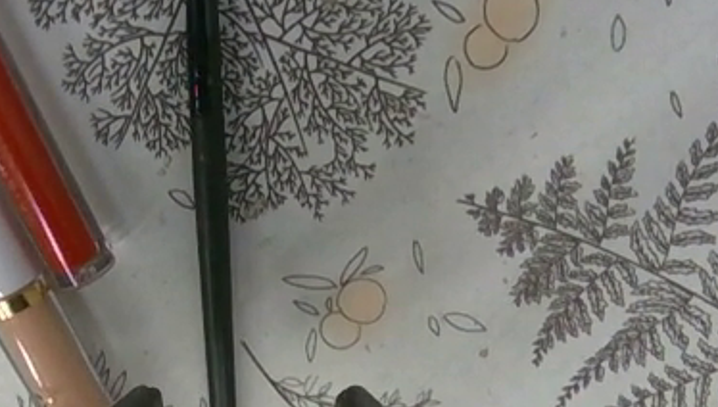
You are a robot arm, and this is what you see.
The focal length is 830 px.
* **point (4, 288)–point (239, 273) distance (cm):** 4.4
* **range to point (154, 75) (cm):** 14.7
* **point (4, 288) camera depth (cm):** 14.0
